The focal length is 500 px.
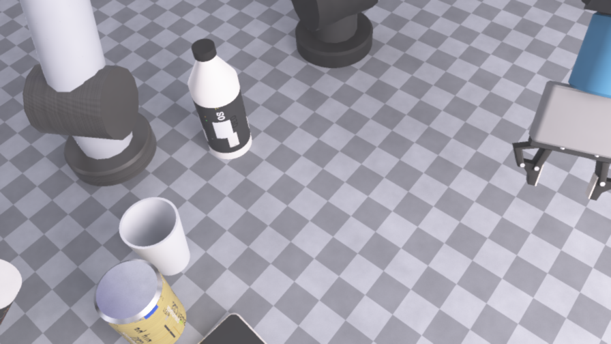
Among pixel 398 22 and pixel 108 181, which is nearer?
pixel 108 181

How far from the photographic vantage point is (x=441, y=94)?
823 millimetres

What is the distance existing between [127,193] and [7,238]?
173 mm

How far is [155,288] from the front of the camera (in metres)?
0.534

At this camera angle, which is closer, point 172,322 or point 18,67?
point 172,322

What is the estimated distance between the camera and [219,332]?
60.5 cm

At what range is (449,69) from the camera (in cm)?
85.6

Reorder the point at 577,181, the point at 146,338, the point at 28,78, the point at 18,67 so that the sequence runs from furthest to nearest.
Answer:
the point at 18,67 > the point at 577,181 > the point at 28,78 > the point at 146,338

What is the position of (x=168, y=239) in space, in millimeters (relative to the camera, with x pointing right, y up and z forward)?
(-161, -79, 583)

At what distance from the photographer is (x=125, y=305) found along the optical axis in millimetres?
524

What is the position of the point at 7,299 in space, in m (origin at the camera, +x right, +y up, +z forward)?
(-0.304, -0.130, 0.509)

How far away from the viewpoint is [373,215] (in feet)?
2.286

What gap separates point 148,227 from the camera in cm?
64.8

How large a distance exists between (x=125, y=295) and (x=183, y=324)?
104 mm

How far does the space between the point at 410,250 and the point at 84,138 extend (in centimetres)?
47.7

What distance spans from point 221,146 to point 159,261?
0.675ft

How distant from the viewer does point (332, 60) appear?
2.810 ft

